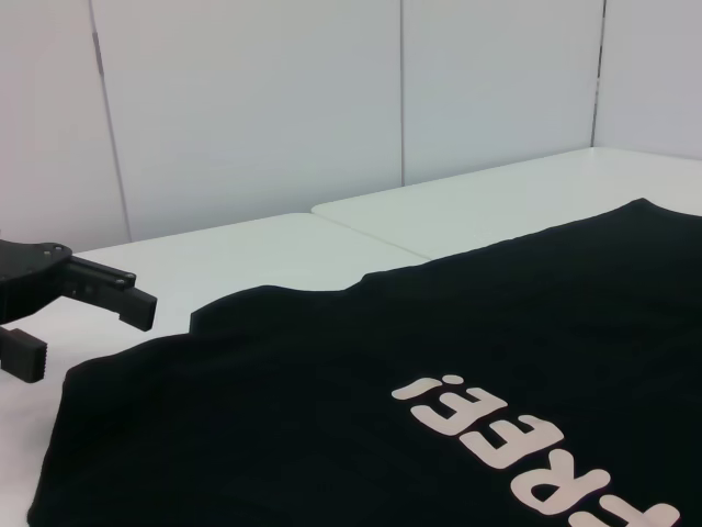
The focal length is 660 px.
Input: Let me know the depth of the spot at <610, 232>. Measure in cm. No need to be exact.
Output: 70 cm
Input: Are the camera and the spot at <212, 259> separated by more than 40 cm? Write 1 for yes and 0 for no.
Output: 1
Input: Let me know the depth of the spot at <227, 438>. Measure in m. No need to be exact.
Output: 0.38 m
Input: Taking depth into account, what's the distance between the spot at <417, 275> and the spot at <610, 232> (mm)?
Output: 234 mm
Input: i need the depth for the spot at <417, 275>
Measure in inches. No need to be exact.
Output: 24 in
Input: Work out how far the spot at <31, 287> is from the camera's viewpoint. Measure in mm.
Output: 380 mm
